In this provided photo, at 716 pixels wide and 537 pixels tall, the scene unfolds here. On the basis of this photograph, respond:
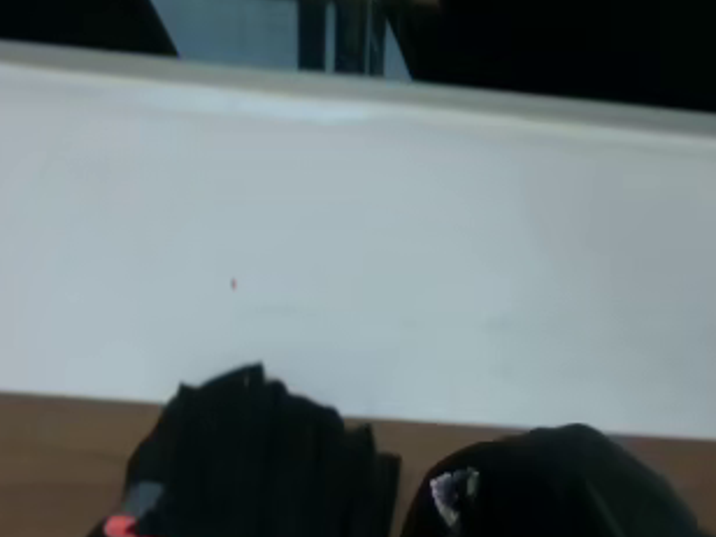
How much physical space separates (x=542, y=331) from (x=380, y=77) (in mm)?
307

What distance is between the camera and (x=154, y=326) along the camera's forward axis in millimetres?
847

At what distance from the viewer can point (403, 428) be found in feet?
2.816

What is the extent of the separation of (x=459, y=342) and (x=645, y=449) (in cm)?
25.1

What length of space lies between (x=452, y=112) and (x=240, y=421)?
33.8 cm

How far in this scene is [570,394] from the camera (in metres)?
0.821

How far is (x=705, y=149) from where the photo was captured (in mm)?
649

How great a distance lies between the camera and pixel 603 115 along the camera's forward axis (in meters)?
0.680

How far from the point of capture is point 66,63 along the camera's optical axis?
28.70 inches

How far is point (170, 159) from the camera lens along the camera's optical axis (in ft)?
2.428

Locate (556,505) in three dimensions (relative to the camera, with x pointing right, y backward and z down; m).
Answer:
(0.022, -0.080, 0.026)

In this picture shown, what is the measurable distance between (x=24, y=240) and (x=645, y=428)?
681 millimetres

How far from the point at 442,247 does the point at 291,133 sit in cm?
17.9

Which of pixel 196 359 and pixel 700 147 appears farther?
pixel 196 359

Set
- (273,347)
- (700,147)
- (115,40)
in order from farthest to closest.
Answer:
(273,347) > (115,40) > (700,147)

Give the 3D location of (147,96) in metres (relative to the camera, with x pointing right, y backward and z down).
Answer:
(-0.180, -0.711, -0.152)

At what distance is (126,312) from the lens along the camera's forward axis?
2.763ft

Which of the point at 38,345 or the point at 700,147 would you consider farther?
the point at 38,345

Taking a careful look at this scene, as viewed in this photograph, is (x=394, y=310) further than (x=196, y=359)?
No

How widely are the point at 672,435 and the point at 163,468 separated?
21.42 inches

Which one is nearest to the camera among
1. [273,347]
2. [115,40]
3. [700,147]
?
[700,147]

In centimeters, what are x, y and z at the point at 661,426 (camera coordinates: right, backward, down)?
(34.9, -82.9, 18.4)

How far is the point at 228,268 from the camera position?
0.794 m
